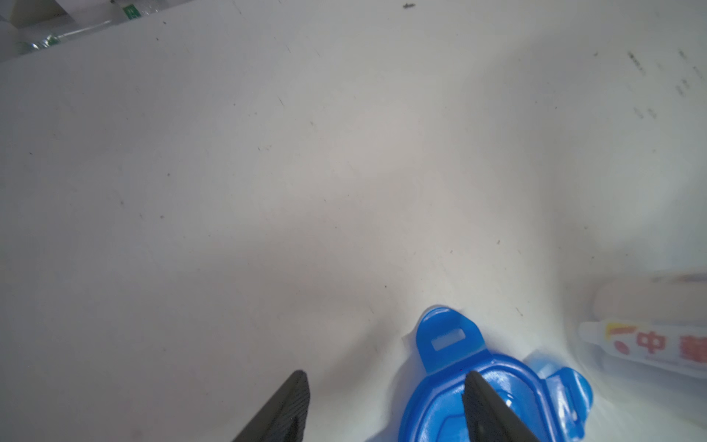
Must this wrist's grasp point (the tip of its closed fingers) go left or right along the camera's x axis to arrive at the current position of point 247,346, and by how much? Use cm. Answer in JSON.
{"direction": "left", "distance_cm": 6.1}

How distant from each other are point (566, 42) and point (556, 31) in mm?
11

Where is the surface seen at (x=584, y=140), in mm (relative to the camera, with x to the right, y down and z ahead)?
(146, -64, 173)

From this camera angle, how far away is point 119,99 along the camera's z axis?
131 millimetres

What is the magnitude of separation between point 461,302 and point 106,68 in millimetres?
225

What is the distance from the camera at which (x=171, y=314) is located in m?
0.12

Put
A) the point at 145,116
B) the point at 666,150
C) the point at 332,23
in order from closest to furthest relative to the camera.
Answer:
the point at 145,116, the point at 332,23, the point at 666,150

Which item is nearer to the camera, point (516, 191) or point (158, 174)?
point (158, 174)

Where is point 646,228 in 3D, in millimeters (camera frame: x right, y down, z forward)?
(184, -6, 168)

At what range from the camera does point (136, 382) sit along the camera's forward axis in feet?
0.36

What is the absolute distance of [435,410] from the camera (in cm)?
12.4

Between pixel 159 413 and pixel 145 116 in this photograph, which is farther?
pixel 145 116

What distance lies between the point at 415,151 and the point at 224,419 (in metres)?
0.16

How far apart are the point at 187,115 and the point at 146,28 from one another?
0.06 m

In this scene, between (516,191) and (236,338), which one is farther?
(516,191)

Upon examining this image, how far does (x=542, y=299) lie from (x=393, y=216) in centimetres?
9.8

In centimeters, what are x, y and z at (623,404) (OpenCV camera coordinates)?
(14.5, 9.1, 14.3)

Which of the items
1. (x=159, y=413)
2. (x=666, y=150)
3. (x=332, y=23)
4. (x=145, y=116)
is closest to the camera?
(x=159, y=413)

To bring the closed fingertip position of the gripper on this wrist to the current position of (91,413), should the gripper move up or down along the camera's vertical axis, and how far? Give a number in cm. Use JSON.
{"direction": "down", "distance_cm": 1.9}

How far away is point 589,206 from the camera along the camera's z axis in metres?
0.16

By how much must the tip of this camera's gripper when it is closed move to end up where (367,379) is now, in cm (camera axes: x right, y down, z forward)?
(-0.4, 1.6, 2.8)

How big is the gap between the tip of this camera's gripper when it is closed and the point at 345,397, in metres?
0.04

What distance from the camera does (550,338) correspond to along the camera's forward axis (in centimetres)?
14.3

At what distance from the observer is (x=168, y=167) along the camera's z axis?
128 millimetres

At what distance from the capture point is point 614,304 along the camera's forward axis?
0.14 metres

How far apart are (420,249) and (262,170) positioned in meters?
0.10

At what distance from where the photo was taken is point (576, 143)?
172mm
